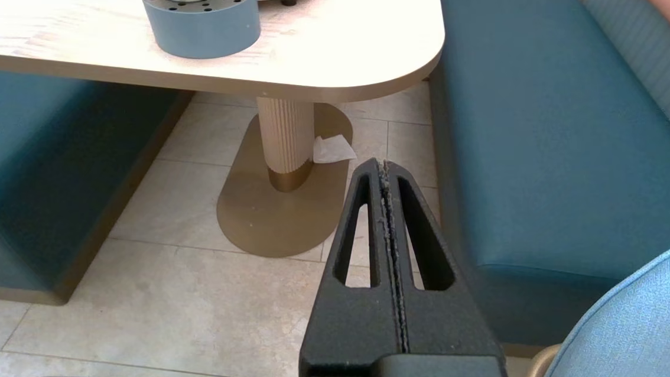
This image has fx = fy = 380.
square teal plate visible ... N
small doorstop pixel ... Not in the image
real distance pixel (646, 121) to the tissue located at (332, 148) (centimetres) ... 86.9
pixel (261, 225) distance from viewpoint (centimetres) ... 113.1
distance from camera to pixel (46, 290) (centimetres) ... 89.0
